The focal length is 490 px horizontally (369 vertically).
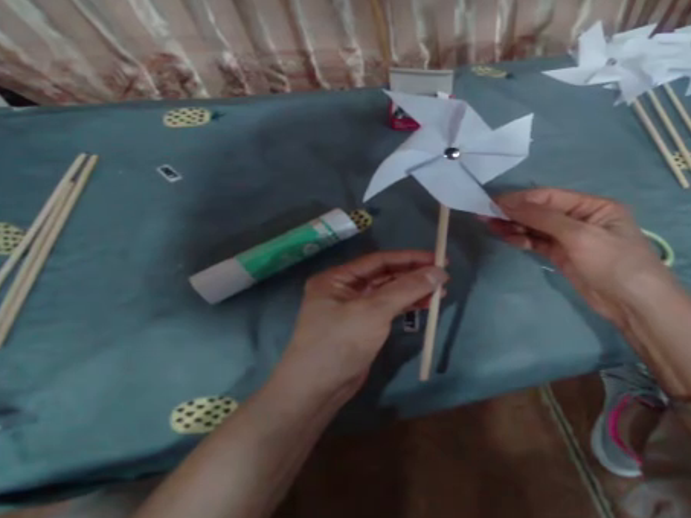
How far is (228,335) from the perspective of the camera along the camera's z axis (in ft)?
1.198

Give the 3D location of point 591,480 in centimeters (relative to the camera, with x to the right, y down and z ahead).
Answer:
(33.2, 38.7, 68.2)

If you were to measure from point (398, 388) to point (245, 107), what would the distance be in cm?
33.0

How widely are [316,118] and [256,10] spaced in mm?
399

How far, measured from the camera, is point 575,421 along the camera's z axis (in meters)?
0.710

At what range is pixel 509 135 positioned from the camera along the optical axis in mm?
286

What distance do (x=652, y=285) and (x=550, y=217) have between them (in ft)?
0.232

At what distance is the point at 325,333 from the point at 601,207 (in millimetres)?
184

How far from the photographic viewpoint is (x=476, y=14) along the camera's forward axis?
25.55 inches

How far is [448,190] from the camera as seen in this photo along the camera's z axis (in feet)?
0.939

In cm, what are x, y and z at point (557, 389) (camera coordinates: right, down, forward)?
(32.2, 25.7, 74.6)

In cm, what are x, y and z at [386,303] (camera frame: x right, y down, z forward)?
(2.5, 3.1, 27.9)

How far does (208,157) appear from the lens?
42.7 cm

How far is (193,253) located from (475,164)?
0.227m

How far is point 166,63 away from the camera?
0.762m

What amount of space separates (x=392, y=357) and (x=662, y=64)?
418 mm

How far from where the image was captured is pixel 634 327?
9.96 inches

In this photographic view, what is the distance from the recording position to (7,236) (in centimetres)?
41.7
